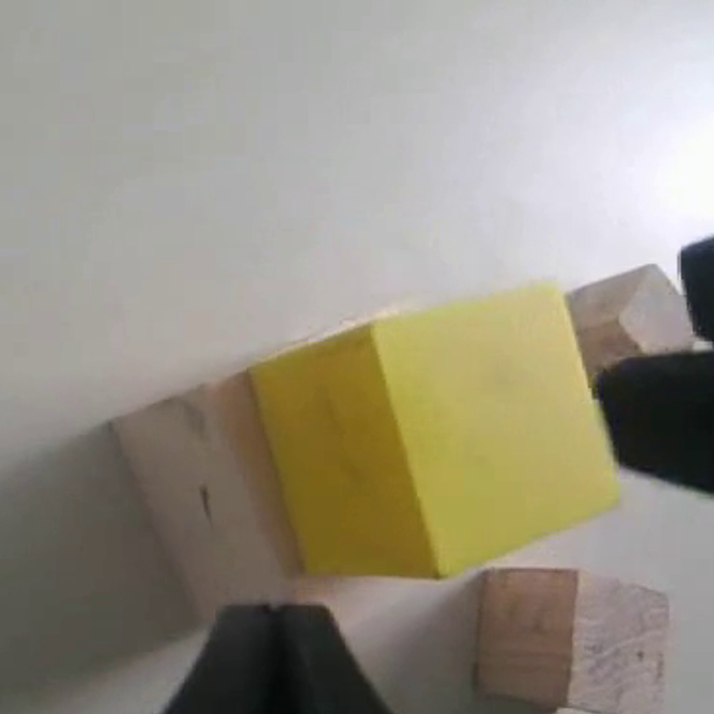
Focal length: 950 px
Please work out how wide the small cube at (573, 639) is. (Unit: inches) Round it. Digits only.
2
Which lies at the greater depth: the small cube at (573, 639) or the yellow cube at (439, 441)?
small cube
